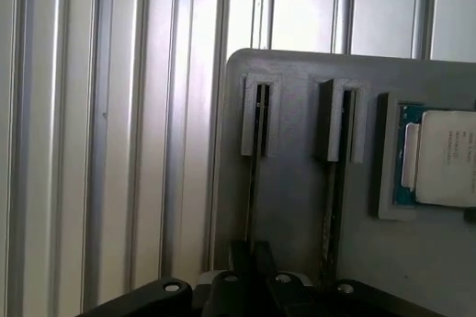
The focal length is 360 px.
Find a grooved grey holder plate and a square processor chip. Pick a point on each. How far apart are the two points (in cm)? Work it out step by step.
Grooved grey holder plate: pixel (446, 264), depth ≈ 17.1 cm
Square processor chip: pixel (454, 161), depth ≈ 15.6 cm
Gap in the image plane ≈ 5.0 cm
Depth gap = 17.1 − 15.6 = 1.5 cm
Distance = √(gap in the image plane² + depth gap²) = √(5.0² + 1.5²) = 5.2 cm
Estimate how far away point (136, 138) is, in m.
0.184
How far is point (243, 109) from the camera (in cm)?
17.0
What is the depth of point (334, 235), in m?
0.167
